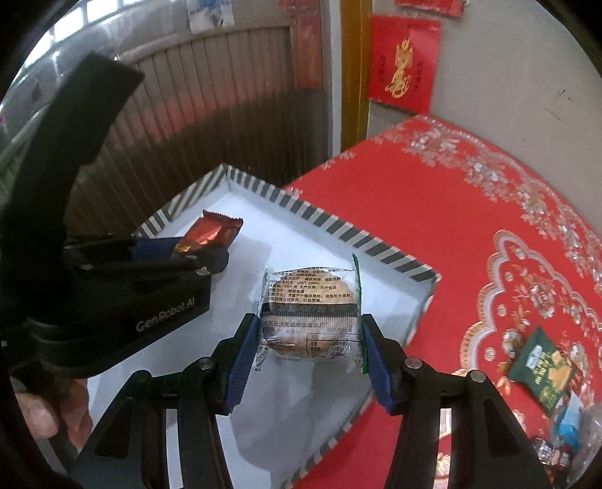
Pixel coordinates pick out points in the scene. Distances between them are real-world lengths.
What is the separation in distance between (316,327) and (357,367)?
55 millimetres

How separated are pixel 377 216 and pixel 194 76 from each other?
34.3 centimetres

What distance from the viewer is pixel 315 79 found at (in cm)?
41.4

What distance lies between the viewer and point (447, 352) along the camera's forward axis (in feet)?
0.448

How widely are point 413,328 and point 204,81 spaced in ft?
1.369

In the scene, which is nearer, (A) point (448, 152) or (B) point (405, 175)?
(B) point (405, 175)

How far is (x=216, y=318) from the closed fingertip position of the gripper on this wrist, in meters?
0.075

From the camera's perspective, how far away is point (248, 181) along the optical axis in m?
0.204

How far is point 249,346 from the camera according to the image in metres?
0.093

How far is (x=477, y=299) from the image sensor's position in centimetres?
15.8

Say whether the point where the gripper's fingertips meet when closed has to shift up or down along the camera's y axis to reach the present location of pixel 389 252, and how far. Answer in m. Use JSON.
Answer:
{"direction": "up", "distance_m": 0.041}

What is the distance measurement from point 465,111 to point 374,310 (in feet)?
1.700

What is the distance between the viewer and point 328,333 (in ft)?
0.342

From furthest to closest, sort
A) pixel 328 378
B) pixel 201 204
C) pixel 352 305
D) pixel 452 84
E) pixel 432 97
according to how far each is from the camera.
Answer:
pixel 432 97
pixel 452 84
pixel 201 204
pixel 328 378
pixel 352 305

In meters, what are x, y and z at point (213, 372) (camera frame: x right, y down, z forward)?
(-0.033, 0.040, 0.069)

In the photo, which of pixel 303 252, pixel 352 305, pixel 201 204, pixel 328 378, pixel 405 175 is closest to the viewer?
pixel 352 305

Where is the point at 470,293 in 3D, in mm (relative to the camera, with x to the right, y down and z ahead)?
(140, 30, 161)

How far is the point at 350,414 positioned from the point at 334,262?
11.2 cm

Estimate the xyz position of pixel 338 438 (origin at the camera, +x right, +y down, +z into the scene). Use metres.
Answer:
(0.015, 0.084, 0.084)

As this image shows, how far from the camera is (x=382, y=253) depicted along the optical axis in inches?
5.95

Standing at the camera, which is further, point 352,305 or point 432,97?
point 432,97

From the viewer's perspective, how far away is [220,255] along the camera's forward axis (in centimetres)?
15.9

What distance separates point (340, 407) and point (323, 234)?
0.125m

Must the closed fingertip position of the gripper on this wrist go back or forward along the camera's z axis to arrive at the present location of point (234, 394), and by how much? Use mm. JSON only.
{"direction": "back", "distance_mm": 60}

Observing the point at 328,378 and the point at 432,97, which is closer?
the point at 328,378

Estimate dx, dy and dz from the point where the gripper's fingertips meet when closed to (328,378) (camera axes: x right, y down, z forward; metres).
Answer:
(0.013, 0.039, 0.004)

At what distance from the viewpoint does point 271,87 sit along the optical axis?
35.6 centimetres
